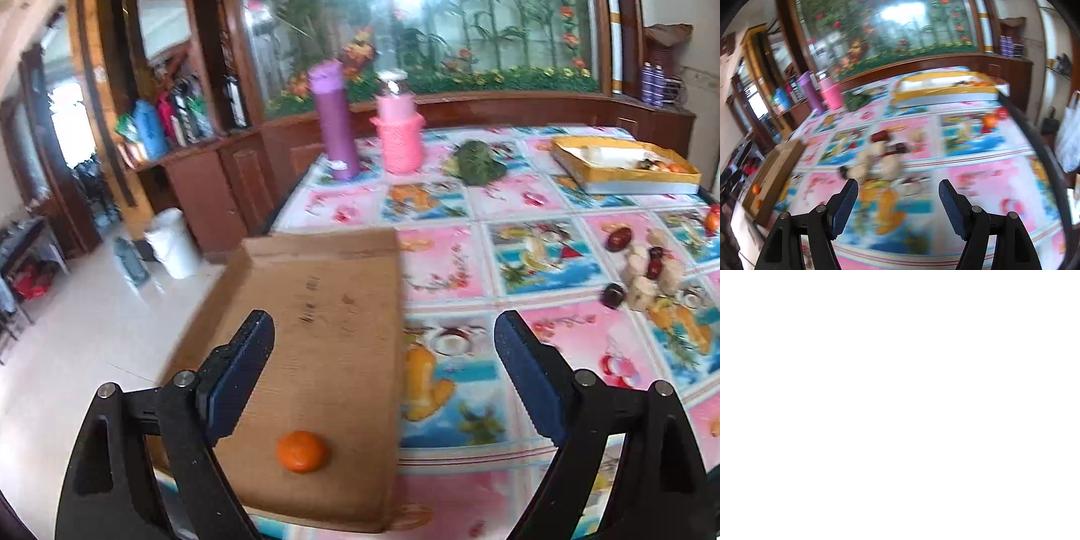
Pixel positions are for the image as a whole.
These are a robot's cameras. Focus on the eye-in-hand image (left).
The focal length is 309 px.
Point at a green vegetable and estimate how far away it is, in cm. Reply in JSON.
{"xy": [479, 161], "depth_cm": 49.6}
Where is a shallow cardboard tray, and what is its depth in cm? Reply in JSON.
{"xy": [336, 291], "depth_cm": 32.7}
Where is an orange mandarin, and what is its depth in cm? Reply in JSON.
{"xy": [303, 450], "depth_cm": 16.0}
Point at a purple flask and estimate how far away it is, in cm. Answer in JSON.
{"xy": [332, 120], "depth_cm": 53.0}
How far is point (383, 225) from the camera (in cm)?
43.2
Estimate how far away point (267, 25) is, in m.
1.20
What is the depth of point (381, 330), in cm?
27.5
